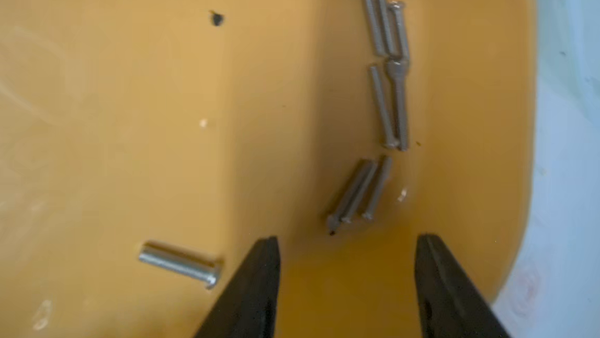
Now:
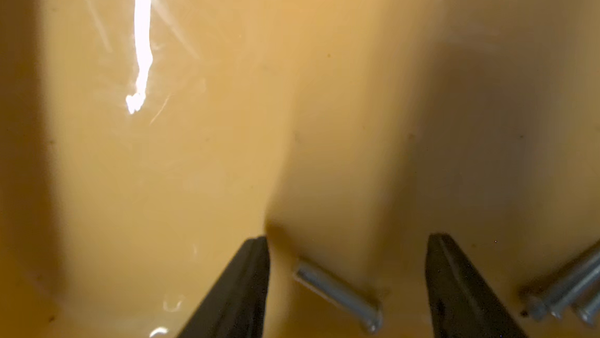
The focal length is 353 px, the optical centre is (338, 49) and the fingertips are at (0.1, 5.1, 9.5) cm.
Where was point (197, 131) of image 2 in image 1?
[36, 159]
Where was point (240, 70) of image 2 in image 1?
[66, 103]
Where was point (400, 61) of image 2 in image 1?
[187, 71]
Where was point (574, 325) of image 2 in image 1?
[362, 224]
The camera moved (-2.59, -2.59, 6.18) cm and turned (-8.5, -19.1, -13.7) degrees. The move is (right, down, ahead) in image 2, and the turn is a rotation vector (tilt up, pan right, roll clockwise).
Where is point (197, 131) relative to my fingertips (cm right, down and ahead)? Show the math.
Same point in image 1: (36, 159)
Lens distortion: small
Corrected for the turn = (36, 159) rotated by (8.5, 19.1, 13.7) degrees = (195, 42)
Parallax in y = 42 − 131 = -89 px
Pixels from centre = 42 − 49 = -7 px
Depth = (focal length × move down − pixels from centre × move ahead) / parallax = (353 × (-2.59) − (-7) × 6.18) / (-89) = (-914.27 − (-43.26)) / (-89) = -871.01 / (-89) = 9.8 cm
Right of the camera ≈ -3.9 cm
Down from the camera ≈ 2.1 cm
Offset = (right, down, depth) − fingertips = (-3.9, 2.1, 9.8) − (0.1, 5.1, 9.5) = (-4.0, -3.0, 0.3) cm
If I closed now, would that point be between the fingertips? no
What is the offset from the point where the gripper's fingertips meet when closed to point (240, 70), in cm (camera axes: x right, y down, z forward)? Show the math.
Same point in image 1: (66, 103)
Lens distortion: small
Corrected for the turn = (66, 103) rotated by (8.5, 19.1, 13.7) degrees = (221, 3)
Parallax in y = 3 − 70 = -67 px
Pixels from centre = 3 − 49 = -46 px
Depth = (focal length × move down − pixels from centre × move ahead) / parallax = (353 × (-2.59) − (-46) × 6.18) / (-67) = (-914.27 − (-284.28)) / (-67) = -629.99 / (-67) = 9.4 cm
Right of the camera = (x − centre x) × depth / focal length = (240 − 338) × 9.4 / 353 = -2.6 cm
Down from the camera = (y − centre y) × depth / focal length = (70 − 49) × 9.4 / 353 = 0.6 cm
Offset = (right, down, depth) − fingertips = (-2.6, 0.6, 9.4) − (0.1, 5.1, 9.5) = (-2.7, -4.5, -0.1) cm
If I closed now, would that point be between the fingertips? no
